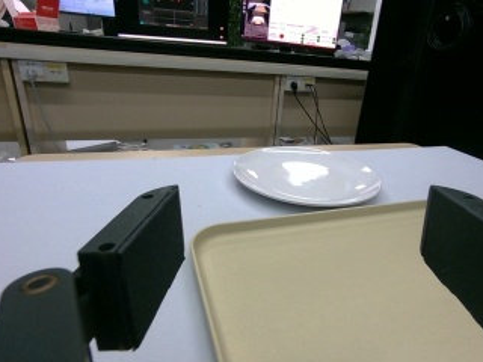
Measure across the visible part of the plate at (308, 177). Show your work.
True size ≈ 19.7 cm
Edges: (234, 168), (381, 184)
Size in the image = sqrt((381 - 234)^2 + (184 - 168)^2) = 148 px
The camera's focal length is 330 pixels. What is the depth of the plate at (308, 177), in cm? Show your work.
Distance from the camera = focal length * true size / size in the image = 330 * 19.7 / 148 = 43.9 cm
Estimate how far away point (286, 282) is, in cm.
25.6
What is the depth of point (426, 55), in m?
1.33
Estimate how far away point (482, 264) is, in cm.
7.8
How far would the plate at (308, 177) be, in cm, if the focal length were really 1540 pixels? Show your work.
Distance from the camera = focal length * true size / size in the image = 1540 * 19.7 / 148 = 205.0 cm
